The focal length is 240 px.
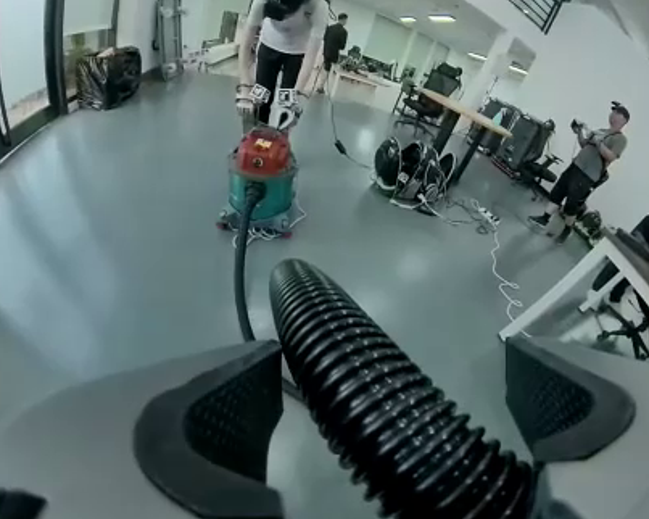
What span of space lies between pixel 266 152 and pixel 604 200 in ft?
14.069

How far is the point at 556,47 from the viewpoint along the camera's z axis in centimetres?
205.0

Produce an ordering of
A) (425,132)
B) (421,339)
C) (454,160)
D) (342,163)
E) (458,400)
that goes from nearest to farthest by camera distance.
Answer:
(458,400) → (421,339) → (454,160) → (342,163) → (425,132)

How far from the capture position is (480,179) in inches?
100.43

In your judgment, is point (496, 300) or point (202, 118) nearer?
point (496, 300)

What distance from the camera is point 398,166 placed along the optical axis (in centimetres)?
152.5

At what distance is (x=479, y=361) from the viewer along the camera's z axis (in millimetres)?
951

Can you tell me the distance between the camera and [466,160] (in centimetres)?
210.1

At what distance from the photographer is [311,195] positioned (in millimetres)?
1579

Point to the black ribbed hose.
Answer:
(400, 429)

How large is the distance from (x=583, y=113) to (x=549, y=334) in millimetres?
3900

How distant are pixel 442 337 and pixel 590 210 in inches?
143.81

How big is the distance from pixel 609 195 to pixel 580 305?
235.8cm

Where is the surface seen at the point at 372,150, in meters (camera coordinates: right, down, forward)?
(0.467, -1.137, 2.341)

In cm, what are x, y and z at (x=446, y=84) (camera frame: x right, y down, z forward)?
(164.6, -254.7, 263.9)

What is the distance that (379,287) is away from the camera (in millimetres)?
1179

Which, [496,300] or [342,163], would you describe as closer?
[496,300]

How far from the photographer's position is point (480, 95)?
3.277 meters
